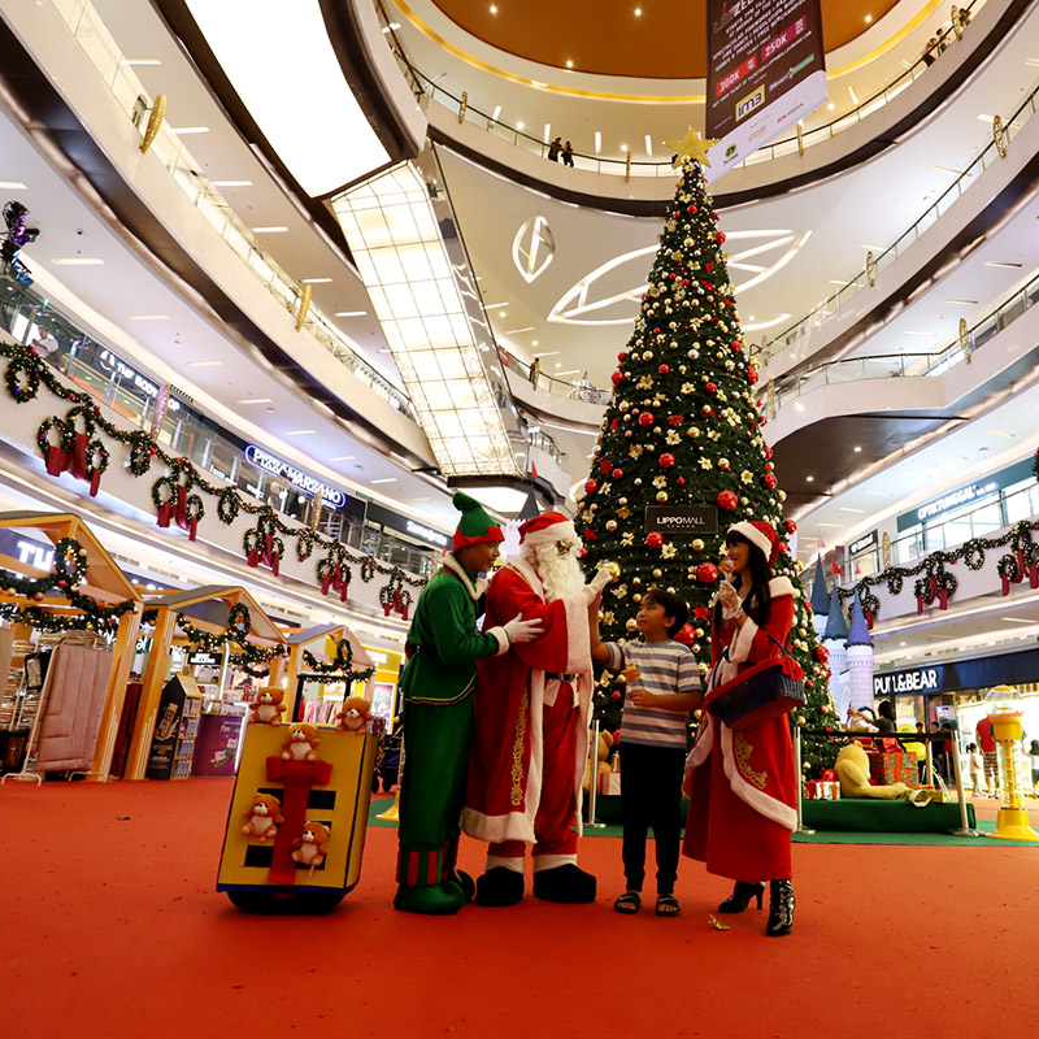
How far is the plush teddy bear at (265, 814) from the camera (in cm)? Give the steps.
Edges: (273, 795), (255, 839)
True span ≈ 15.0 cm
Apparent span = √((273 − 255)² + (839 − 795)²) = 48 px
Focal length ≈ 740 px
Depth = focal length × true span ÷ apparent span = 740 × 15.0 ÷ 48 = 231.2 cm
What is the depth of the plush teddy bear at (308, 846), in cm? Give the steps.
Edges: (327, 826), (309, 871)
True span ≈ 15.5 cm
Apparent span = √((327 − 309)² + (871 − 826)²) = 48 px
Depth = focal length × true span ÷ apparent span = 740 × 15.5 ÷ 48 = 239.0 cm
